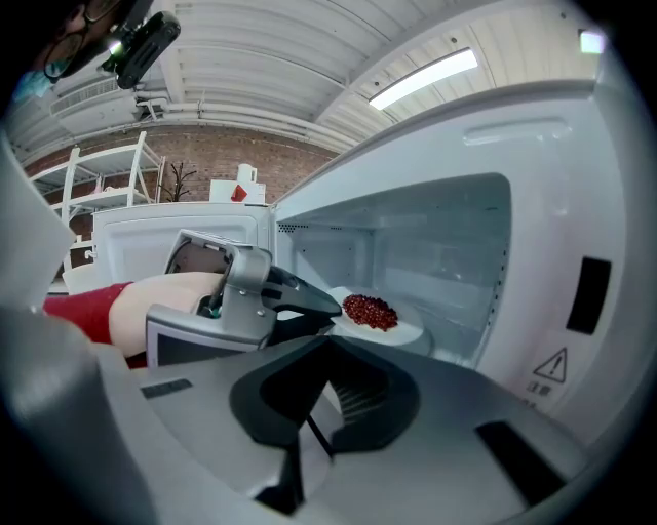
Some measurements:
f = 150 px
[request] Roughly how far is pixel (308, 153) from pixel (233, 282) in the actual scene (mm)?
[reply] 2514 mm
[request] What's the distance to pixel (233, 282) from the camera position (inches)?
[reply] 3.4 in
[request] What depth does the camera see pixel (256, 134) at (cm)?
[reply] 161.8 cm
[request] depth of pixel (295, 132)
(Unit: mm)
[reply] 1708 mm
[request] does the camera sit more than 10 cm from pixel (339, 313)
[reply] yes
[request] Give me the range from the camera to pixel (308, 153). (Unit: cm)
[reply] 201.7 cm
